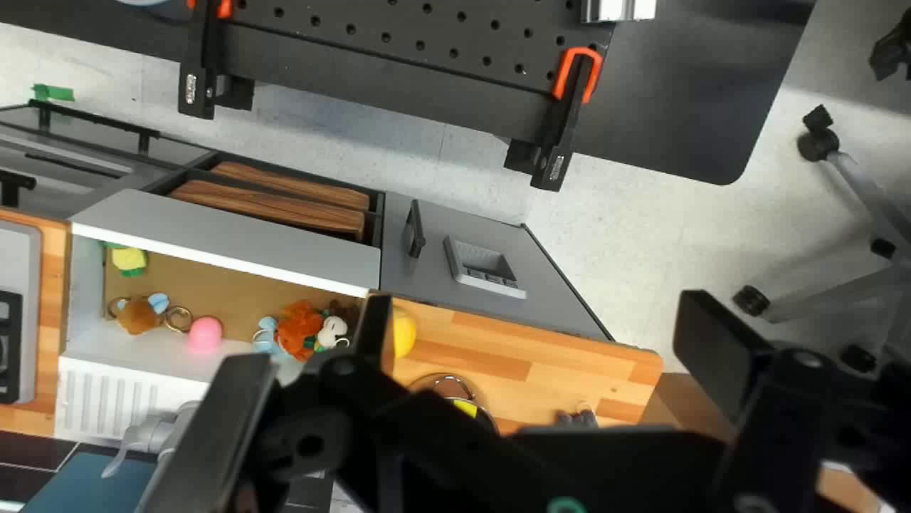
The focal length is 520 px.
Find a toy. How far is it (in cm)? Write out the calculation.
Position in the image: (137, 312)
Edges: (137, 296), (142, 333)
Apparent size = √((142 − 137)² + (333 − 296)²) = 37 px
Actual size ≈ 4.6 cm
Distance from the camera = focal length × actual size / apparent size = 520 × 4.6 / 37 = 64.6 cm
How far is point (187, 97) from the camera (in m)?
0.396
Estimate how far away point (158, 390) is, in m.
0.624
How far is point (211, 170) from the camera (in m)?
0.920
